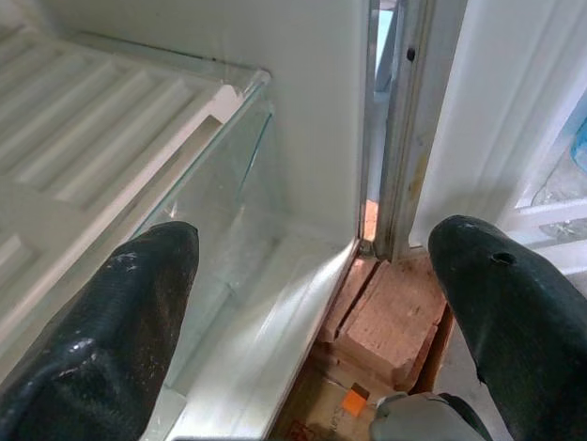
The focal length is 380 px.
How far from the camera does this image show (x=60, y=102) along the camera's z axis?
0.832 ft

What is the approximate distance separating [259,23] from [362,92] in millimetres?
92

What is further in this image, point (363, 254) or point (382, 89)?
point (363, 254)

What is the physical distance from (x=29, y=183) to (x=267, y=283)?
0.869 feet

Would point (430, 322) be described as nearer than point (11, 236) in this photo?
No

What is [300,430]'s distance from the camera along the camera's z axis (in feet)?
1.852

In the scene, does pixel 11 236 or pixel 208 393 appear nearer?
pixel 11 236

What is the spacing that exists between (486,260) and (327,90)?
10.09 inches

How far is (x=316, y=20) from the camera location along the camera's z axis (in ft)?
0.863

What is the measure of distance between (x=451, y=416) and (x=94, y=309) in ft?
1.030

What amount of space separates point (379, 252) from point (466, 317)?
0.404 meters

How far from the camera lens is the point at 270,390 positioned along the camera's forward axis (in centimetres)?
37.3

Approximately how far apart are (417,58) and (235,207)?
19.4cm

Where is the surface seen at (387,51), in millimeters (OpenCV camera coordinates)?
(66, -119, 269)

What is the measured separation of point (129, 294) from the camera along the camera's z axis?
64 millimetres

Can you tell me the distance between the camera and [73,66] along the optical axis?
279 mm

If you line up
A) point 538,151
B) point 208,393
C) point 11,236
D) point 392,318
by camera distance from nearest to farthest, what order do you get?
1. point 11,236
2. point 538,151
3. point 208,393
4. point 392,318

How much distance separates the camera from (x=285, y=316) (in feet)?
1.353

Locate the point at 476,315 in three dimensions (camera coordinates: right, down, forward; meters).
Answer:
(0.039, 0.020, 0.082)

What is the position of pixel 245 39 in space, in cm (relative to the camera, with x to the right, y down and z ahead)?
(-3.7, -14.0, 29.7)

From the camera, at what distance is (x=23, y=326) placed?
0.579ft

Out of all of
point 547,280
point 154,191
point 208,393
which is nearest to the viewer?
point 547,280

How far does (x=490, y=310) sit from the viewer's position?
76 mm
